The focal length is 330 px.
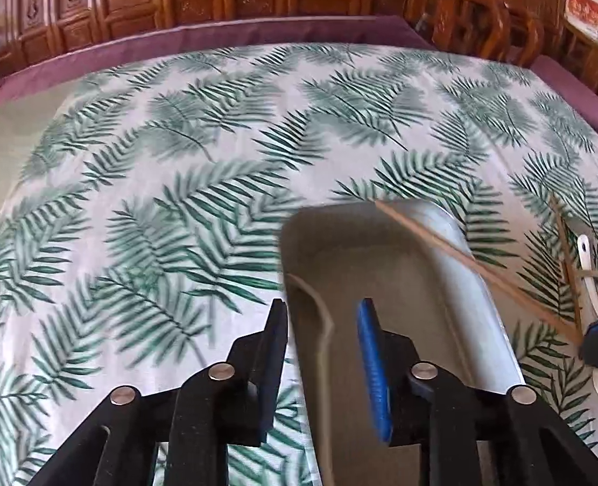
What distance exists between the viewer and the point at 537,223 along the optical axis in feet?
0.92

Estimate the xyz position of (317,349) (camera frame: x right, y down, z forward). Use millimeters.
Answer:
(11, 69, 206)

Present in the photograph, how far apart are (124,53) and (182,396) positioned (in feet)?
3.50

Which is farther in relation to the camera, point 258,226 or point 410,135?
point 410,135

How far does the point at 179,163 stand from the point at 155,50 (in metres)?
0.73

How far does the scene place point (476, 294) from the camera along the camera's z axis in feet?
0.61

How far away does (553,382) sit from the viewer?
18.5 cm

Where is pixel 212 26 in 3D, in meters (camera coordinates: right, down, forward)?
(-0.294, -0.696, 0.883)

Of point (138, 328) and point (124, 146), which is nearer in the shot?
point (138, 328)

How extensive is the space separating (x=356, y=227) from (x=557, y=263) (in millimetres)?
213

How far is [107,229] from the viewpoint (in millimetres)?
265

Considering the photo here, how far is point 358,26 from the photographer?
894mm

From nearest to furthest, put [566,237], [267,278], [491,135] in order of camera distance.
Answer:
[267,278] → [566,237] → [491,135]

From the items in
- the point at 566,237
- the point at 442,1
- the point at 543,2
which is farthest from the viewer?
the point at 543,2

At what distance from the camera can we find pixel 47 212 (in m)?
0.28

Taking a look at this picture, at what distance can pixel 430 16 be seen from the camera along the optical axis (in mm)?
847

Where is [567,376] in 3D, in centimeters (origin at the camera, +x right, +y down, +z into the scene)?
(21.3, 11.3, 18.6)

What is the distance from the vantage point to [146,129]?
354mm

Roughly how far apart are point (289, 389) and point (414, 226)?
0.14m

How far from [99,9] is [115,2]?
0.235 feet

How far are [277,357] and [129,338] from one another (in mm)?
165

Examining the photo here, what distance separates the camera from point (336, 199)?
0.953 feet

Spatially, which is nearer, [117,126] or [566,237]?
[566,237]
